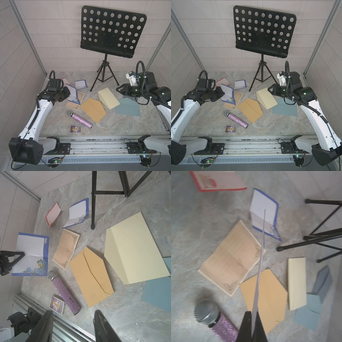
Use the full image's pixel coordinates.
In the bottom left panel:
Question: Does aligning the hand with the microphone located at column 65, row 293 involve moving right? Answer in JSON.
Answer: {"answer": false}

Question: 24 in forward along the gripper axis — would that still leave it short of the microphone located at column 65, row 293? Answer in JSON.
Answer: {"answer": false}

